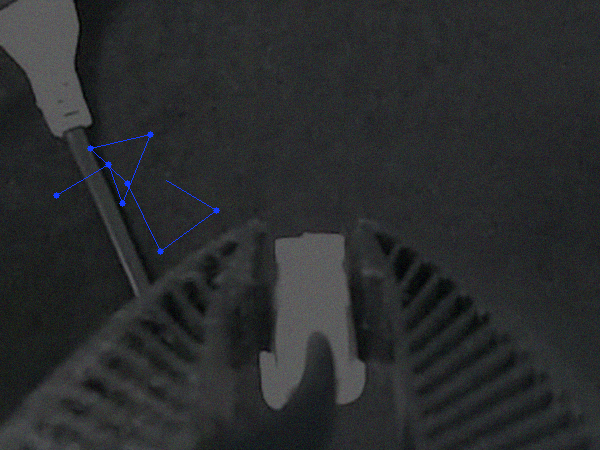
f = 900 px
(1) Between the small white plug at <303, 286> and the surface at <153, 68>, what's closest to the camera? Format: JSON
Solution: {"answer": "small white plug at <303, 286>"}
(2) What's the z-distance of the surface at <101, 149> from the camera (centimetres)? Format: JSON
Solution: {"answer_cm": 21.6}
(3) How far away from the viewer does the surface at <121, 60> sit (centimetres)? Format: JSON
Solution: {"answer_cm": 21.8}
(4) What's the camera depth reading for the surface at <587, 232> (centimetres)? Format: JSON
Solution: {"answer_cm": 19.4}
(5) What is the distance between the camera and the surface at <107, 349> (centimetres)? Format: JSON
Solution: {"answer_cm": 11.0}
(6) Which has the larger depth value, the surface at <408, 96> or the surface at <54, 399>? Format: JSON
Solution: {"answer": "surface at <408, 96>"}
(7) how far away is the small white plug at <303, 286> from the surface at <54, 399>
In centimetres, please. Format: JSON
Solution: {"answer_cm": 4.2}
